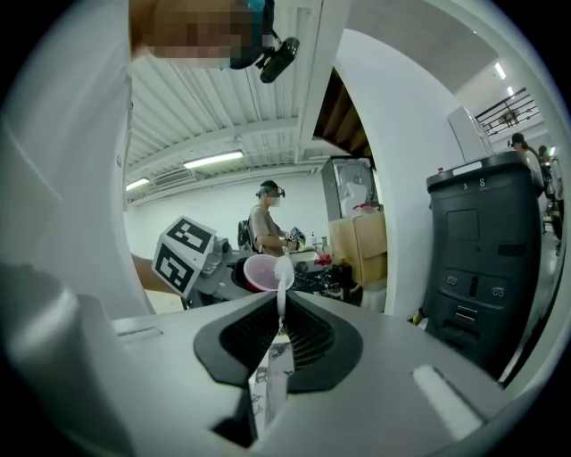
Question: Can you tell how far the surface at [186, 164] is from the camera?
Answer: 79.5 inches.

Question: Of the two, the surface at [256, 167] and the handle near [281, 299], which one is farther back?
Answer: The surface at [256, 167].

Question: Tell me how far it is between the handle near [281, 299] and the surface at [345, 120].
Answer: 89.6 inches.

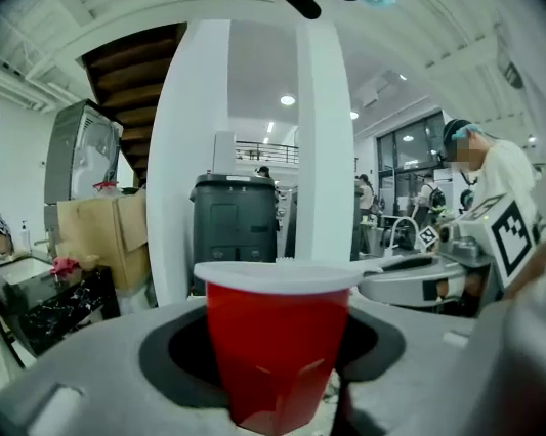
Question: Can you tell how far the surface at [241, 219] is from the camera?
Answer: 36.5 inches.

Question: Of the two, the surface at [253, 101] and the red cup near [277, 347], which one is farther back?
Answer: The surface at [253, 101].

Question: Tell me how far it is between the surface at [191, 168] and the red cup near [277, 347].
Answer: 54.7 inches.

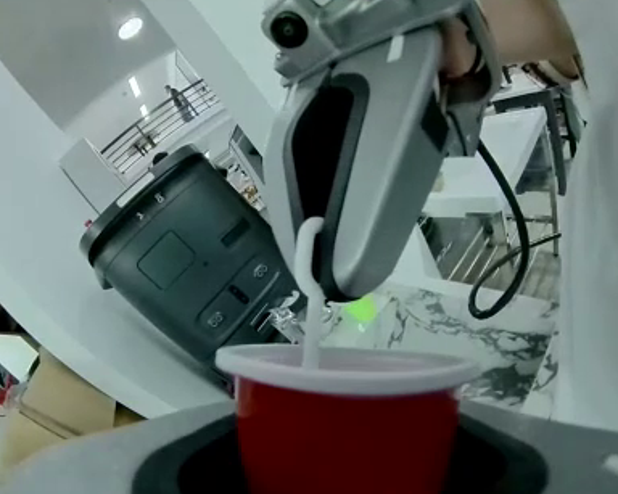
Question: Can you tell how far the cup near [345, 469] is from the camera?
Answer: 1.7 inches.

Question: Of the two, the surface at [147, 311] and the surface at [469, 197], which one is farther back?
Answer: The surface at [147, 311].

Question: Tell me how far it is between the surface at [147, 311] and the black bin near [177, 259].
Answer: 8.2 inches.

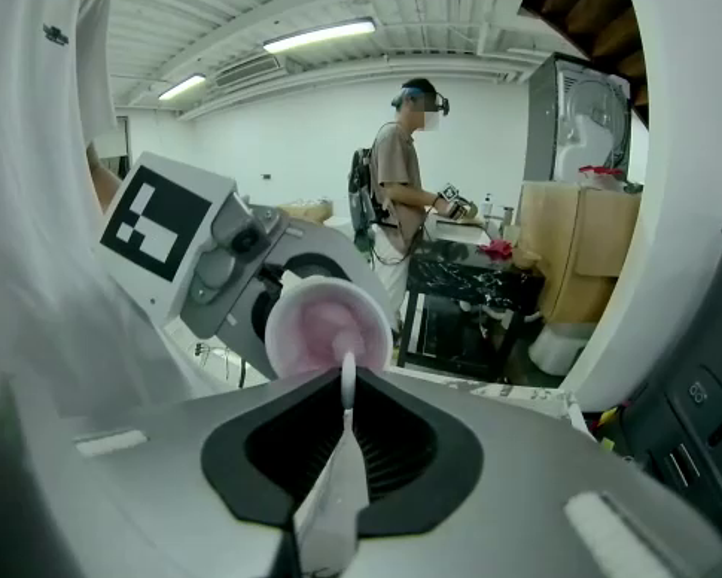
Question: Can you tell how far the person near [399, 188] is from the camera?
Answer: 39.5 inches.

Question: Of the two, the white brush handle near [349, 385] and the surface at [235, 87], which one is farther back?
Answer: The surface at [235, 87].

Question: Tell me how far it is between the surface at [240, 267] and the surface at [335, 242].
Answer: 2.6 inches.

